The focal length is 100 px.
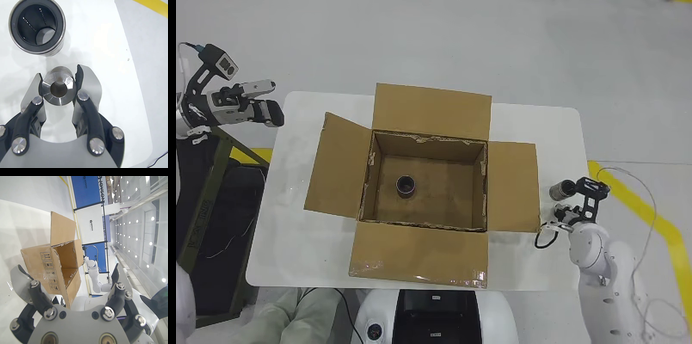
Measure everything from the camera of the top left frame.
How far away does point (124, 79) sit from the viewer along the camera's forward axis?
0.180 m

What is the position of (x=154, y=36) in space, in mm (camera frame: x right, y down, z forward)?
(508, -342, 782)

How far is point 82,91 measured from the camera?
0.317 ft

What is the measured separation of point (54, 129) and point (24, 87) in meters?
0.090

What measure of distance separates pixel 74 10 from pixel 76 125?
0.499ft

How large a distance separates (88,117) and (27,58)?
12.8 centimetres

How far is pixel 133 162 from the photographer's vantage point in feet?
0.747

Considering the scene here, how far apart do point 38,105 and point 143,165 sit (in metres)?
1.291

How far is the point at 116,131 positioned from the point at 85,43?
122 mm

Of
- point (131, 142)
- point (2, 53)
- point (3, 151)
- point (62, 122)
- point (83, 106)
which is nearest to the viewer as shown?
point (3, 151)

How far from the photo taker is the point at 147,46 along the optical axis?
79.0cm

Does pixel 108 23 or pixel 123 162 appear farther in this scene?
pixel 123 162

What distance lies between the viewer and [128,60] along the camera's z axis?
173mm

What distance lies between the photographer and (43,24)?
0.122m

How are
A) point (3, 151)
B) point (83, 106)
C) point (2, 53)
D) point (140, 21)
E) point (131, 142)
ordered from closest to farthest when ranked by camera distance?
point (3, 151) → point (83, 106) → point (2, 53) → point (131, 142) → point (140, 21)

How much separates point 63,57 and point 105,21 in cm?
8.4

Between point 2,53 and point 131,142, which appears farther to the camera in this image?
point 131,142

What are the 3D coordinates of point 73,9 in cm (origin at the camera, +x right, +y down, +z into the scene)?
(-1.4, -10.9, 14.0)

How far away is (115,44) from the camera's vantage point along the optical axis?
16.3 cm

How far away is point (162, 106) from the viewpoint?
35.85 inches

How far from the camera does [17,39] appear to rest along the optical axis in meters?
0.078

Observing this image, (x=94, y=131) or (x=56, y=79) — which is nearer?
(x=94, y=131)

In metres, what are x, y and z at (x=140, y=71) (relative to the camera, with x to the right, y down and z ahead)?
(0.407, -0.092, 0.820)
